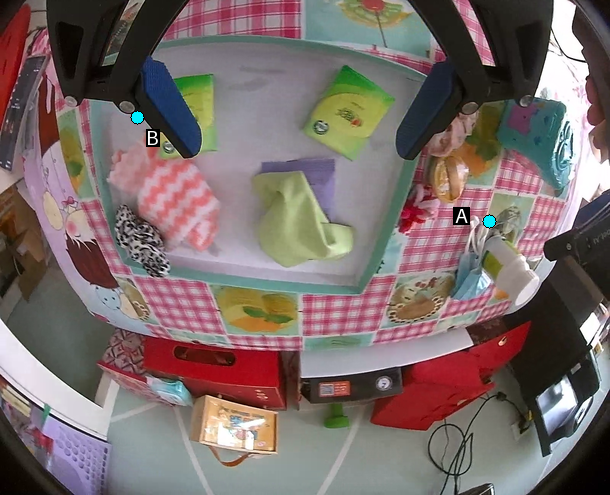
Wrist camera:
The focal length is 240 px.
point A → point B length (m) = 0.435
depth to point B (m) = 0.164
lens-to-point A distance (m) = 0.247
